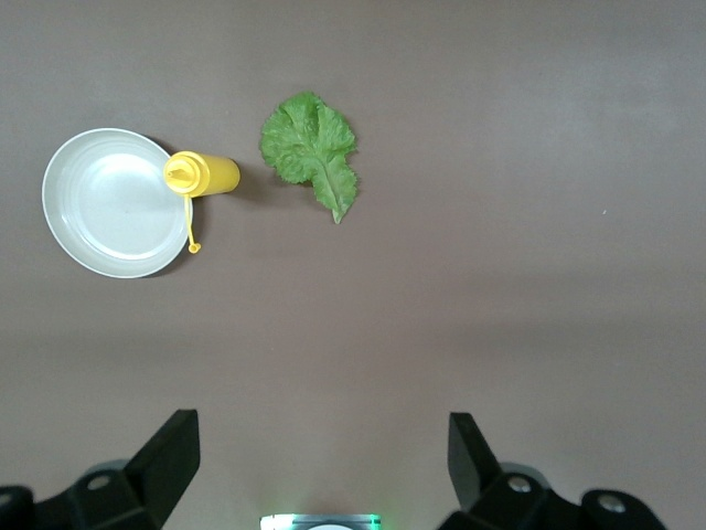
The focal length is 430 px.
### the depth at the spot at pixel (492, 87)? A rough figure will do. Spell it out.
Five hundred fifty-eight millimetres.

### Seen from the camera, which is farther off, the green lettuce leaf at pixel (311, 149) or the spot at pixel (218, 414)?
The spot at pixel (218, 414).

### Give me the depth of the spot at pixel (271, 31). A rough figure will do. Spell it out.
Five hundred forty-six millimetres.

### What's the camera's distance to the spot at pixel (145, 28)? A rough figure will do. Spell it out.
Five hundred forty-seven millimetres.

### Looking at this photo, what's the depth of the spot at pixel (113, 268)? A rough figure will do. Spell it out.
Six hundred six millimetres.

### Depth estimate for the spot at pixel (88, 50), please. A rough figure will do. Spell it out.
Five hundred fifty-four millimetres.

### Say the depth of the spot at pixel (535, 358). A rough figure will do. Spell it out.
Six hundred forty-three millimetres.

